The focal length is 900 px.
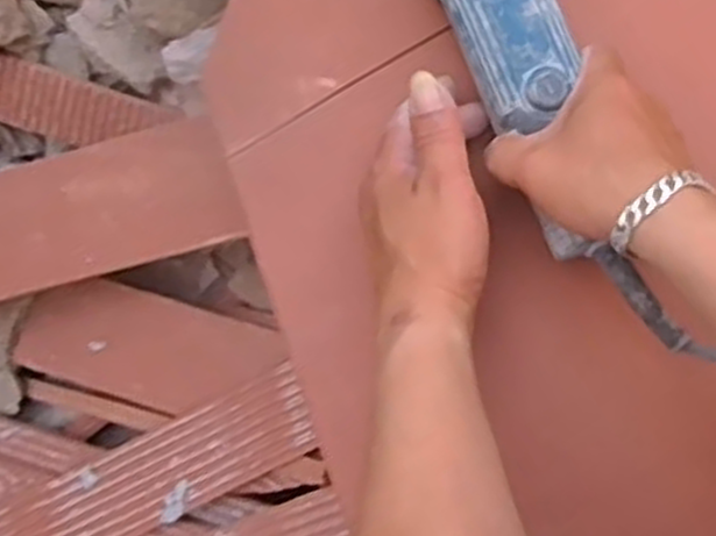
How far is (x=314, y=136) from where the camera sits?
1.775ft

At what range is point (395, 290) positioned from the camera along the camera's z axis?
0.430 meters

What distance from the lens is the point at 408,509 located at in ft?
1.159

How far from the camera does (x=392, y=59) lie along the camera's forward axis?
0.540 m

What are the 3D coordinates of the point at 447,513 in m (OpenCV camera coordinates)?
(0.036, 0.091, 0.349)

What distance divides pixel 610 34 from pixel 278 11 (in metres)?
0.202

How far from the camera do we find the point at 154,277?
72.4 centimetres

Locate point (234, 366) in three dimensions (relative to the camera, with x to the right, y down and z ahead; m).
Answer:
(-0.073, 0.062, 0.637)

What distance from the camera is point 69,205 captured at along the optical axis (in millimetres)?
617

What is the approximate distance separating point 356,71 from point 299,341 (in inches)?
6.27

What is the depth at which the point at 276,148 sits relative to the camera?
21.28 inches

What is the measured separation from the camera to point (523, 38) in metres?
0.456

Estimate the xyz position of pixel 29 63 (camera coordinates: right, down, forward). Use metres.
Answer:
(-0.214, -0.144, 0.677)

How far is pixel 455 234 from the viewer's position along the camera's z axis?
1.394ft

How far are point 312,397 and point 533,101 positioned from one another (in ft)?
0.669

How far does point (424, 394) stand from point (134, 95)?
1.255ft
